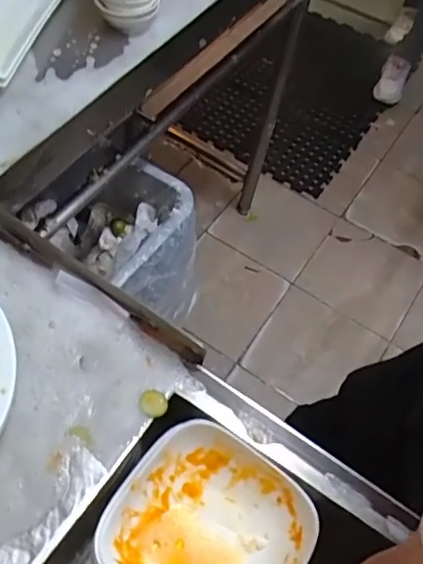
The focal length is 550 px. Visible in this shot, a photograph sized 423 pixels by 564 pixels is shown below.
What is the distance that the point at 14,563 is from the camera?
1.340 ft

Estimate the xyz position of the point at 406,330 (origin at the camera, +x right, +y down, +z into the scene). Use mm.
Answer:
(538, 133, 1553)

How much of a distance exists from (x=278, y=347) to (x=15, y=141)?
1008mm

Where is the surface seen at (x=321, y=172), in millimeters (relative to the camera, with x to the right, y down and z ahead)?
(364, -366, 1855)

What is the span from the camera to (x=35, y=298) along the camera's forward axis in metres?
0.524

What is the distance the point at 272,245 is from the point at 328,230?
201 mm

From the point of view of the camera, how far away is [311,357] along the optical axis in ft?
4.854

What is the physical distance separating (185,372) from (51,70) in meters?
0.428

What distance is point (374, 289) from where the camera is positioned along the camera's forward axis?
1.591 metres

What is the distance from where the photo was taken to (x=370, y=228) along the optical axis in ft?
5.623

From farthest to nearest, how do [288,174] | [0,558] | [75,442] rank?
[288,174] → [75,442] → [0,558]

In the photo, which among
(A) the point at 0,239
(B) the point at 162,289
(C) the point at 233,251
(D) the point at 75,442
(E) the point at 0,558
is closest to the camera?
(E) the point at 0,558

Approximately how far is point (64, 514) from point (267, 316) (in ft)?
3.804

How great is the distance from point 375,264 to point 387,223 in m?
0.153

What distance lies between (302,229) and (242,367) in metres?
0.518

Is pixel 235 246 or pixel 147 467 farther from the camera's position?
pixel 235 246

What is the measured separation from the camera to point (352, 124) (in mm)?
1950

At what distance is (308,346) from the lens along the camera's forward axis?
1498 mm

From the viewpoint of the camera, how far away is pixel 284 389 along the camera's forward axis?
1432mm

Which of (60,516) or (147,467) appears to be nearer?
(60,516)

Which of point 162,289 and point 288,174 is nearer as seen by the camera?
point 162,289

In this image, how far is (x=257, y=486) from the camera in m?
0.489

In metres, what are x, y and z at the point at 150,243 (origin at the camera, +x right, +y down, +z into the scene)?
(-0.097, -0.060, 0.864)
